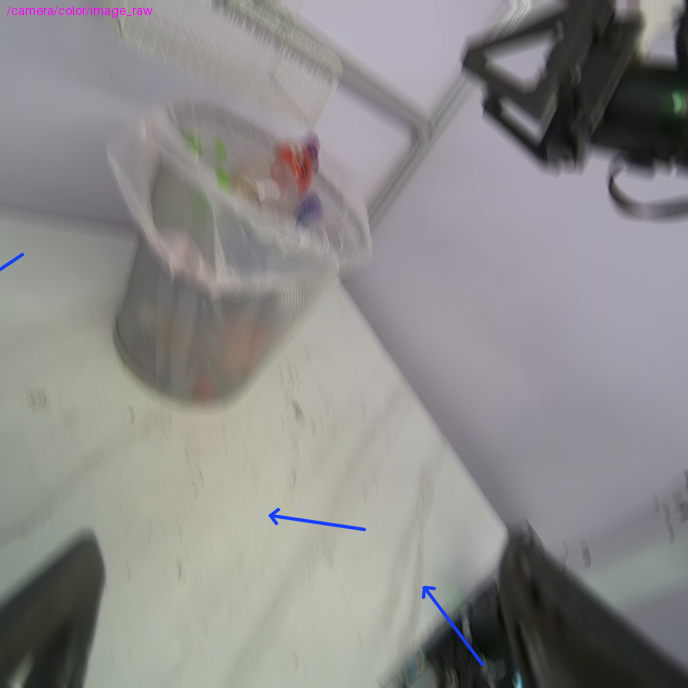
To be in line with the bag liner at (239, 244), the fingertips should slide 5cm left.
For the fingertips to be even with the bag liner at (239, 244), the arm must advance 27cm.
